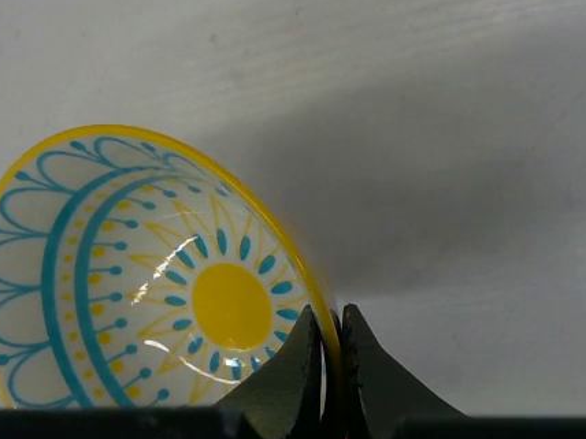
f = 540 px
The spot at pixel (512,219) and the spot at pixel (496,237): distance in cm? 0.8 cm.
Depth estimate for the spot at pixel (182,122), please. I need it in cm. 21.8 cm.
Range to the spot at pixel (525,252) in cm? 18.0 cm.
In this picture, how far from the camera is the spot at pixel (512,219) in cm? 17.9 cm.
What's the camera's distance to the spot at pixel (496,237) in cm? 18.2 cm.
Distance of the spot at pixel (171,364) from the lens in cm? 18.2 cm.
What's the distance to the spot at pixel (97,401) from the camera position in cm? 17.5 cm.
